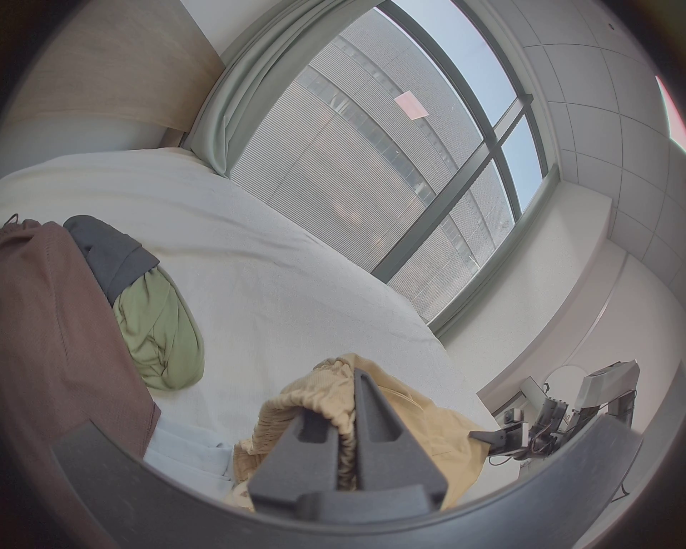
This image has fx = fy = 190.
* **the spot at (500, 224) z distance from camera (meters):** 1.6
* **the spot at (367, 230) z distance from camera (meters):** 1.3
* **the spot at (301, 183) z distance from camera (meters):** 1.0
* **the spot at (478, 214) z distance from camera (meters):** 1.4
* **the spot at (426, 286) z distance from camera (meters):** 1.7
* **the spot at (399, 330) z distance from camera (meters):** 0.8
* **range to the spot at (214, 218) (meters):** 0.4
